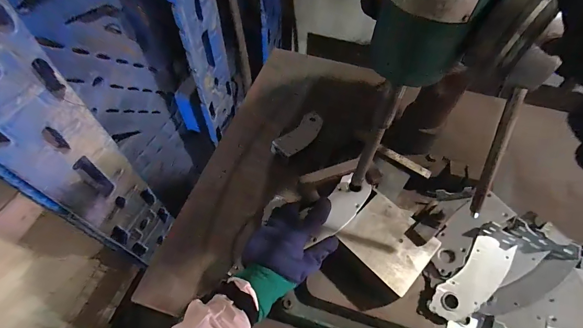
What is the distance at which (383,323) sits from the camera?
0.49 metres

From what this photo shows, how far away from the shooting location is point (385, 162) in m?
0.60

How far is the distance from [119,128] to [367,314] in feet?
2.31

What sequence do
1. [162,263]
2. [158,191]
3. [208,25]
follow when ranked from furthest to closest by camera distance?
[158,191] → [208,25] → [162,263]

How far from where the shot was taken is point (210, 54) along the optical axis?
0.81 meters

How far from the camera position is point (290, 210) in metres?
0.47

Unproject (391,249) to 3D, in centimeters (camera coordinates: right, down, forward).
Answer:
(15.9, 13.5, 47.0)

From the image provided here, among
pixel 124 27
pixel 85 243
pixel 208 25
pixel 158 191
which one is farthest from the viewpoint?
pixel 158 191

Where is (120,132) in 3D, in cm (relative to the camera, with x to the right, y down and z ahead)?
(-43.5, -8.0, 77.2)

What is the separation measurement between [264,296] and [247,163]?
1.183 ft

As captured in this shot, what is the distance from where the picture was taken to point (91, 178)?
58.9 cm

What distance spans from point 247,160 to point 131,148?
35.0 centimetres

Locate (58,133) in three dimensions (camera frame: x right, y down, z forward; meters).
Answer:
(-0.373, -0.050, 0.491)

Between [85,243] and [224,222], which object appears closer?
[224,222]

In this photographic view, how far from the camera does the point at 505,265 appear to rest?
482 mm

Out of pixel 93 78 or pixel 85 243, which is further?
pixel 85 243

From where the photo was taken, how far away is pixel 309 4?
4.299 ft

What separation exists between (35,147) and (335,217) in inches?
18.78

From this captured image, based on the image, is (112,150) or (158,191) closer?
(112,150)

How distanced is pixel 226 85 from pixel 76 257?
647 mm

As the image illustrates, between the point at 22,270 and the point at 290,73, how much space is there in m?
0.79

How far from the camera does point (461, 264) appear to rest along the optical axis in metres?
0.49

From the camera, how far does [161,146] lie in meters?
0.95
